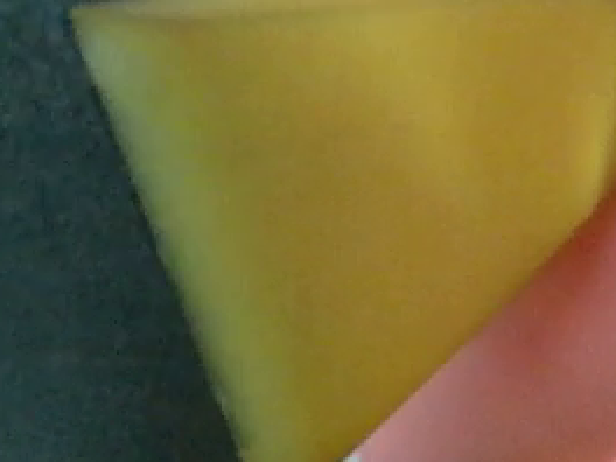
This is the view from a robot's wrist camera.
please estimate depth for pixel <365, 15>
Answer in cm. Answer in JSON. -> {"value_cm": 5.1}
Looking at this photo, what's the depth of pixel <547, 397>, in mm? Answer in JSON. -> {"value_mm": 86}
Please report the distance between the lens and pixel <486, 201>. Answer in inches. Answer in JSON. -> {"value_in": 2.4}
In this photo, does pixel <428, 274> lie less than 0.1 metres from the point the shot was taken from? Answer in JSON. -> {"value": true}
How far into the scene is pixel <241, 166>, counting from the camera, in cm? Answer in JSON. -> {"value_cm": 5.0}
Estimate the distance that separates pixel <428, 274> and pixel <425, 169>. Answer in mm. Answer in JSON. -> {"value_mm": 7}
